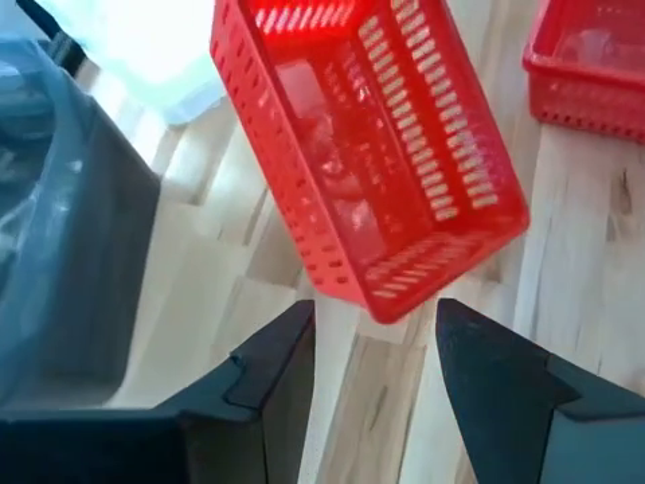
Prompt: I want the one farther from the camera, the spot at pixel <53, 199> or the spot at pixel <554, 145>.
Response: The spot at pixel <554, 145>.

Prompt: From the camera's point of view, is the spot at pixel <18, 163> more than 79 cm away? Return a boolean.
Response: False

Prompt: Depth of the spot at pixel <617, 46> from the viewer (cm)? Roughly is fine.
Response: 29 cm.

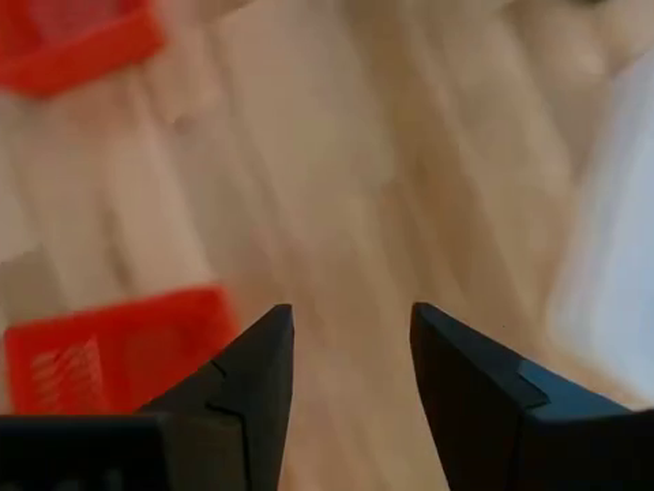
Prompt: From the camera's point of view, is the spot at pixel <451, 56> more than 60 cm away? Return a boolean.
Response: False

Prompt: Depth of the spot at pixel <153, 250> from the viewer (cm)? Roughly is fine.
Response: 27 cm.

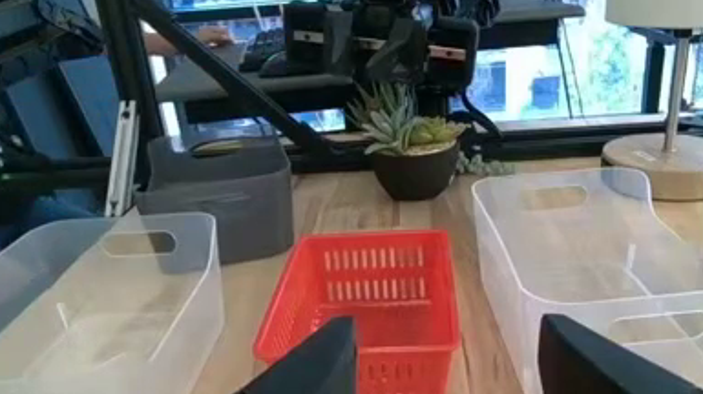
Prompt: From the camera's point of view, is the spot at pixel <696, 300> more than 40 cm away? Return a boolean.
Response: False

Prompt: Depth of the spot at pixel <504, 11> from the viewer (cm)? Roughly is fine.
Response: 108 cm.

